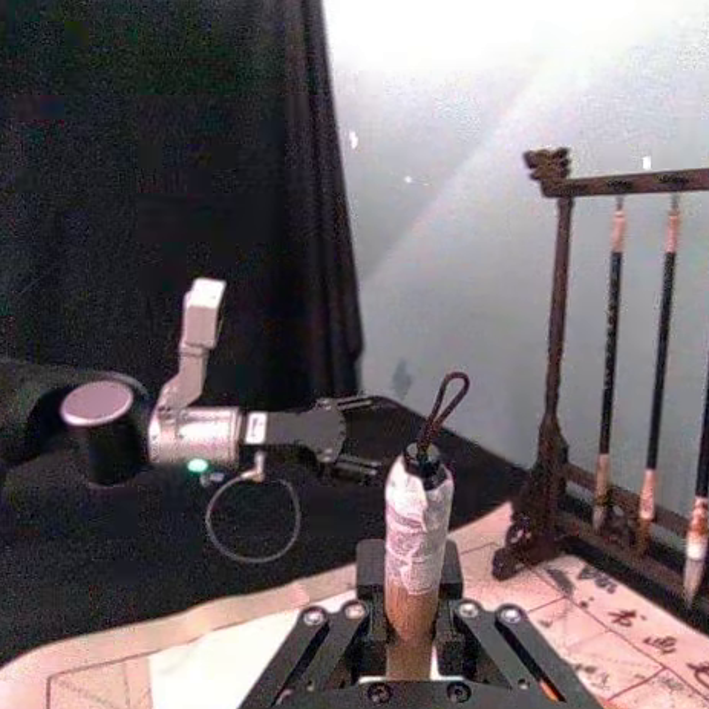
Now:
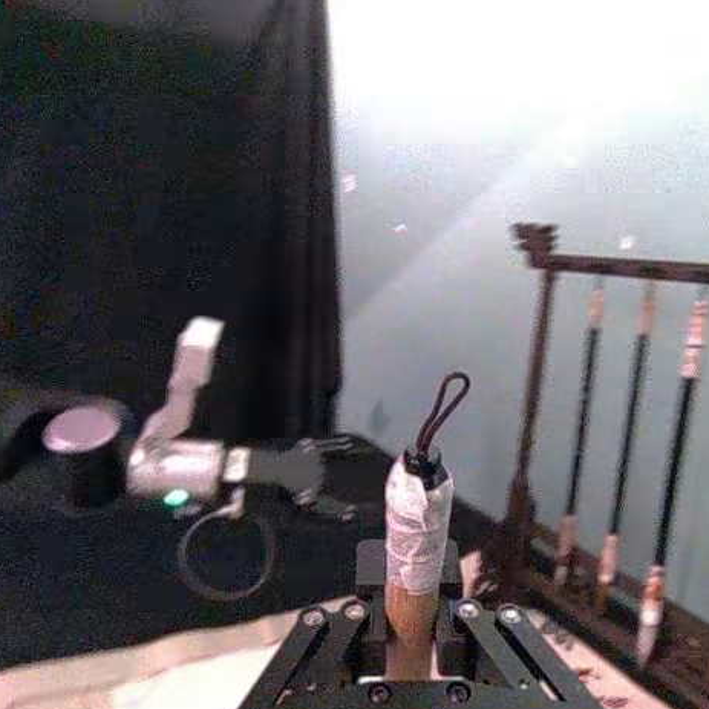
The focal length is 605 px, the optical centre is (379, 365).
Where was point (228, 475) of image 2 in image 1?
[248, 440]
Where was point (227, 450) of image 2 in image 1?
[244, 416]
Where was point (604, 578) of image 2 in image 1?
[644, 515]
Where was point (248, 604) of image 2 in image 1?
[279, 567]
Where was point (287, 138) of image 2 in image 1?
[283, 93]
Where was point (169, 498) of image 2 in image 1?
[191, 466]
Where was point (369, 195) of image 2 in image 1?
[377, 147]
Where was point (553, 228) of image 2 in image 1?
[566, 152]
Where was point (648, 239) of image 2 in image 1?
[669, 148]
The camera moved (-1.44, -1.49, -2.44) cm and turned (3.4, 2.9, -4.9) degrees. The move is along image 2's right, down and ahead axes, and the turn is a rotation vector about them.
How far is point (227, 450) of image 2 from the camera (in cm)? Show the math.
Same point in image 1: (244, 416)
Lens distortion: small
Corrected for the turn = (244, 416) rotated by (-3.4, -2.9, 4.9) degrees = (205, 440)
Disparity in x = 205 - 227 = -22 px
Pixels from centre = 205 - 379 = -174 px
Depth = (focal length · move right - pixels from centre · move ahead) / disparity = (605 · (-1.44) - (-174) · (-2.44)) / (-22) = (-871.2 - 424.56) / (-22) = -1295.76 / (-22) = 58.9 cm
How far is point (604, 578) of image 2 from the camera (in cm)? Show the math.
Same point in image 1: (644, 515)
Lens distortion: small
Corrected for the turn = (644, 515) rotated by (-3.4, -2.9, 4.9) degrees = (597, 571)
Disparity in x = 597 - 604 = -7 px, too small to triangulate
Depth by eye ≈ 46.3 cm
